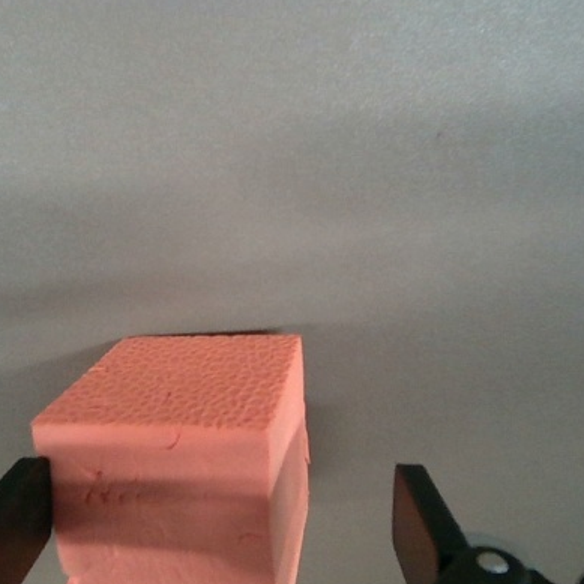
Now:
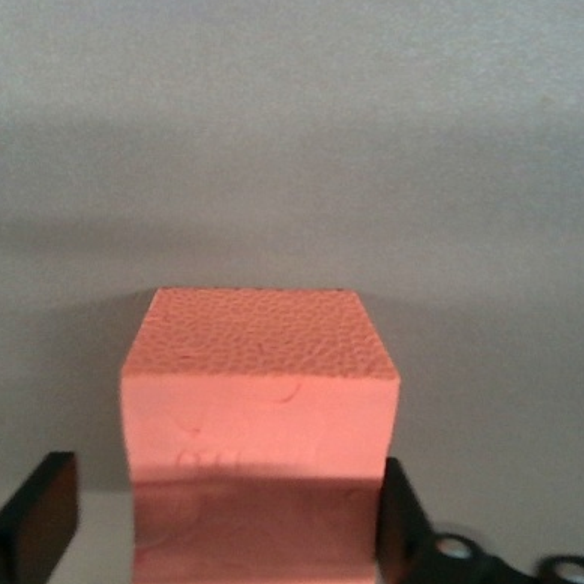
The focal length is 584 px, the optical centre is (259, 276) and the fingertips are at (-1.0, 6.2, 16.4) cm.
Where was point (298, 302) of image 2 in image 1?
[237, 349]
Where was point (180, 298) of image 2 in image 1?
[135, 347]
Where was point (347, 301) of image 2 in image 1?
[285, 346]
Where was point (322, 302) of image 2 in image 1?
[259, 348]
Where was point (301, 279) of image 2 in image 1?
[253, 321]
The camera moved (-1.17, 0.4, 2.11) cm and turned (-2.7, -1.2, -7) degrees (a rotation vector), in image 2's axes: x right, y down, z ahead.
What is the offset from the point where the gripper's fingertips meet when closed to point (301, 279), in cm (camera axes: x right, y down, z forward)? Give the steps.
Match in image 1: (253, 321)
Lens distortion: small
Without the rotation = (253, 321) rotated by (2.7, 1.2, 7) degrees = (261, 293)
Parallax in x = 261 - 301 = -40 px
Pixels from centre = 261 - 259 = 2 px
Depth = (focal length × move right - pixels from centre × move ahead) / parallax = (584 × (-1.17) - 2 × 2.11) / (-40) = (-683.28 - 4.22) / (-40) = -687.5 / (-40) = 17.2 cm
Right of the camera = (x - centre x) × depth / focal length = (301 - 259) × 17.2 / 584 = 1.2 cm
Down from the camera = (y - centre y) × depth / focal length = (279 - 276) × 17.2 / 584 = 0.1 cm
From the fingertips = (right, down, depth) - fingertips = (1.2, 0.1, 17.2) - (-1.0, 6.2, 16.4) = (2.2, -6.1, 0.8) cm
If I closed now, would that point be between the fingertips? no
